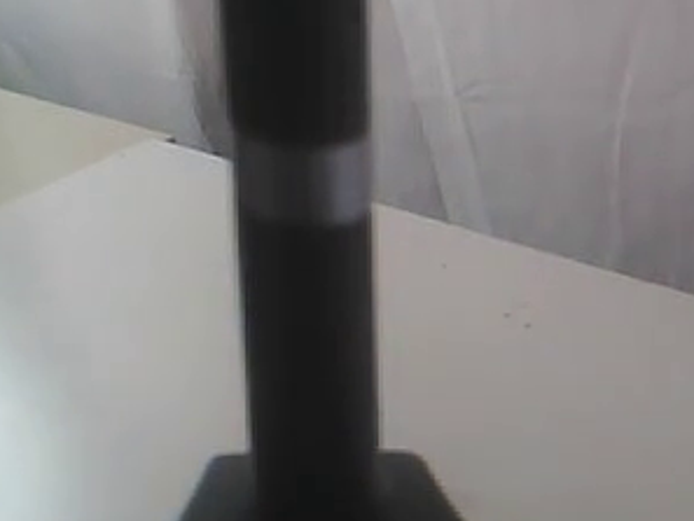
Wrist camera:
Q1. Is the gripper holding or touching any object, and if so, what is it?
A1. No object can clearly be seen held or touched by the gripper.

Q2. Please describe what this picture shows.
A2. A blurry dark vertical bar with a grey band stands close to the camera, in front of a pale flat surface with a few small dark specks and a light, wrinkled sheet behind it.

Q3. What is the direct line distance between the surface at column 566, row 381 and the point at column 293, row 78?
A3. About 63.3 cm

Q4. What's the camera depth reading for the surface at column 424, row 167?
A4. About 111.7 cm

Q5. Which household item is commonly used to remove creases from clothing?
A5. An iron.

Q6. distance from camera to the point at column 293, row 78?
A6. About 7.9 cm

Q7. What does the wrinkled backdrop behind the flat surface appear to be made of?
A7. It appears to be made of a thin, light-coloured fabric or plastic sheeting.

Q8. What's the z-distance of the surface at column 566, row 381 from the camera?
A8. About 69.2 cm

